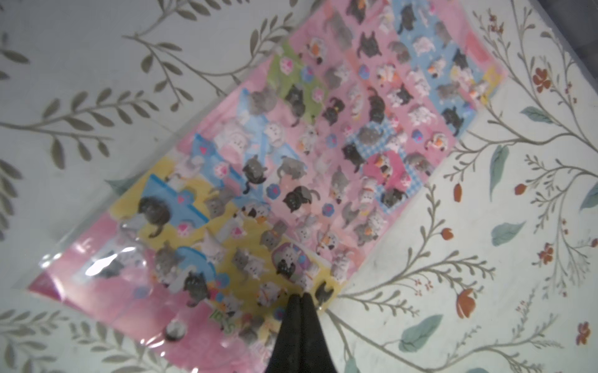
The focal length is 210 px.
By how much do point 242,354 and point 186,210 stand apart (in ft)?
0.210

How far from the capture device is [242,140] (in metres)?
0.090

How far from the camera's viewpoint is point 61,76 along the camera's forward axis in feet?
0.246

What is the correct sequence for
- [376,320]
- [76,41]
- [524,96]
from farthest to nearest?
1. [524,96]
2. [376,320]
3. [76,41]

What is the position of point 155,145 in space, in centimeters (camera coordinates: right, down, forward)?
(-5.6, -1.5, 8.2)

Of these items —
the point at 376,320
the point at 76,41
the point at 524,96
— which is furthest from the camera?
the point at 524,96

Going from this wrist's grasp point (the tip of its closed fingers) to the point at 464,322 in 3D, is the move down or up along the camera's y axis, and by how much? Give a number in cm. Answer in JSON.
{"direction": "down", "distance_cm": 2.5}

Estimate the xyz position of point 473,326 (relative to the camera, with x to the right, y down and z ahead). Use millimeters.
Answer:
(104, 79, 125)

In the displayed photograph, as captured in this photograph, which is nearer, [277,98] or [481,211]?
[277,98]

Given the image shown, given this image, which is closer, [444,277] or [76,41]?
[76,41]

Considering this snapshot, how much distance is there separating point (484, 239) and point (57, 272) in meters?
0.204

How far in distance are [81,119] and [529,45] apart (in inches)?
9.58

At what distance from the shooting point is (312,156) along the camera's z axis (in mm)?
97

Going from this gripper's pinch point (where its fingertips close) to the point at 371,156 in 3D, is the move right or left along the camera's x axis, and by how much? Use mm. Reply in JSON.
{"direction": "right", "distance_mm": 36}

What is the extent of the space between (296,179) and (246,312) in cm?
5.9

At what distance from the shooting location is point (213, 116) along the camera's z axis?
87 millimetres

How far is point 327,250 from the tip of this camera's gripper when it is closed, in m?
0.026

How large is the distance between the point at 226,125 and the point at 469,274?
154mm

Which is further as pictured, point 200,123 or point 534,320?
point 534,320

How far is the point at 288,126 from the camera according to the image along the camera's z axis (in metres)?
0.094

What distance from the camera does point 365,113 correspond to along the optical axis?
103 mm

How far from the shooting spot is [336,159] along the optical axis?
10.0cm

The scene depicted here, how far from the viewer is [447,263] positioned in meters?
0.119

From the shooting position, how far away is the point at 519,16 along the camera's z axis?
132 mm

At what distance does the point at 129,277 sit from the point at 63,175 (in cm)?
4.2

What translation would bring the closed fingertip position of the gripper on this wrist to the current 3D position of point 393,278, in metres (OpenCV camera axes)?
(0.050, -0.005, 0.015)

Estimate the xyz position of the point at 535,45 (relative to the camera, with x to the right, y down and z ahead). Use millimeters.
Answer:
(153, -86, 135)
